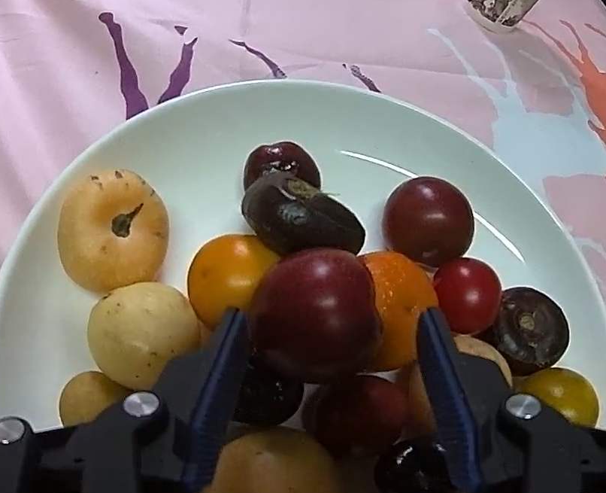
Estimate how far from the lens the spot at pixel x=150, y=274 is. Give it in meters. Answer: ~0.160m
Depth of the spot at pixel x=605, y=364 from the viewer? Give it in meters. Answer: ~0.173m
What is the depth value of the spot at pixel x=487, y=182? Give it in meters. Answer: ~0.214m
